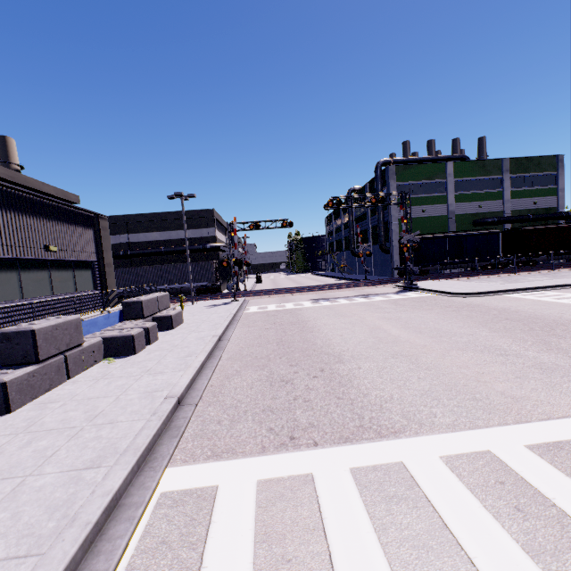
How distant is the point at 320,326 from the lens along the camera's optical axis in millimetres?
14031

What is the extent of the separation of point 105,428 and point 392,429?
5.48m

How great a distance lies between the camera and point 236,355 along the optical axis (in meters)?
10.5

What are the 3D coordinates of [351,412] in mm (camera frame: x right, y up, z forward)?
(1360, -2637, 5922)

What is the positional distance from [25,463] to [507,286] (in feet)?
86.0

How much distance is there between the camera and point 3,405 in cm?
653

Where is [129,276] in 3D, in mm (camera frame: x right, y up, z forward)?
(-17552, 1056, 32188)

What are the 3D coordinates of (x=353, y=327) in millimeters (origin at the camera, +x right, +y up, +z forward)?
(3175, -1971, 13281)

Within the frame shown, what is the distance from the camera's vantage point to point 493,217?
38.1m

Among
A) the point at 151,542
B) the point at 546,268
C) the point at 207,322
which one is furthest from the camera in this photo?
the point at 546,268

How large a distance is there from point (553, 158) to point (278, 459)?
5496 cm

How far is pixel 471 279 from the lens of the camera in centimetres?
2934

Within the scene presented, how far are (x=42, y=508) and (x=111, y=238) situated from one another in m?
38.7

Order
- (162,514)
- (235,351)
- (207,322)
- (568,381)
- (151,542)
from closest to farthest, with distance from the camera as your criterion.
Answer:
(151,542) < (162,514) < (568,381) < (235,351) < (207,322)

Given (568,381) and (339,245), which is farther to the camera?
(339,245)

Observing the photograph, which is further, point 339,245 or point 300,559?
point 339,245

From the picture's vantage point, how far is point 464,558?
2.93m

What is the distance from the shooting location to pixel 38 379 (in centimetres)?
746

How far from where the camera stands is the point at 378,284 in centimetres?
3002

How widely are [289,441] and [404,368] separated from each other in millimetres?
4348

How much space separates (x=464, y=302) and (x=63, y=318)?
19599mm

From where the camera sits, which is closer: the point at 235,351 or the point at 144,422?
the point at 144,422

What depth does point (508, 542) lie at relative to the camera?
306 cm
